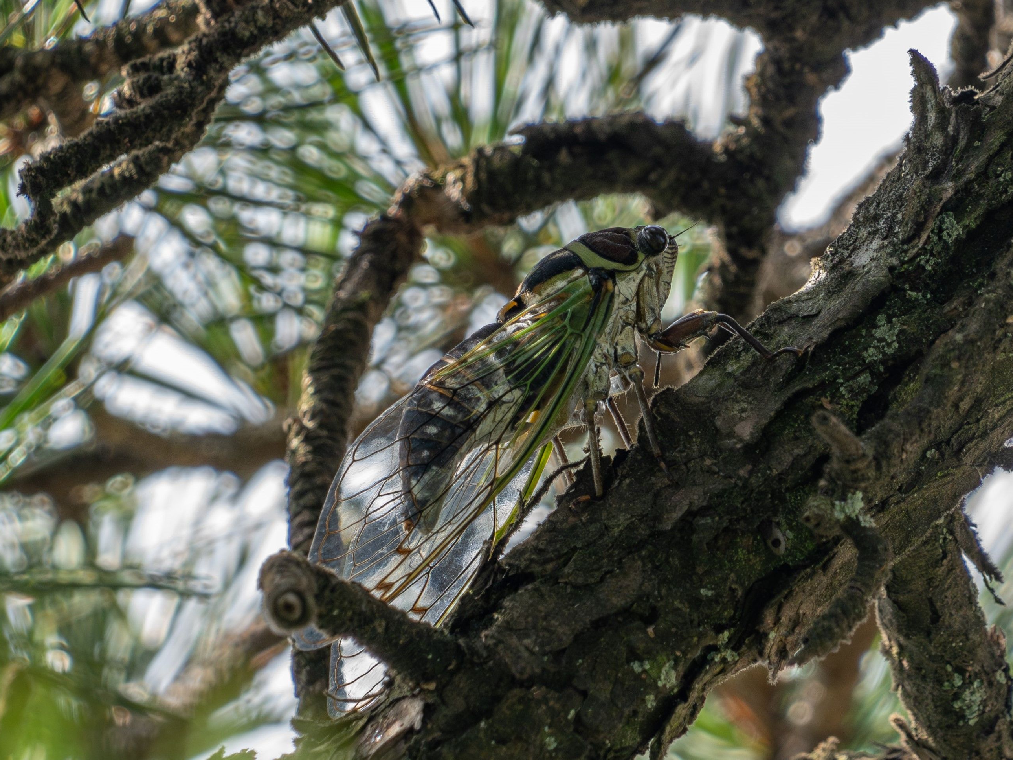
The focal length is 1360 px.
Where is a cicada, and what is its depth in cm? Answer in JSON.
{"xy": [496, 433], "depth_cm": 14.0}
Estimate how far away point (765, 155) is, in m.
0.168
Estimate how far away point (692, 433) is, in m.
0.115
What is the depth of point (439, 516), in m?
0.140
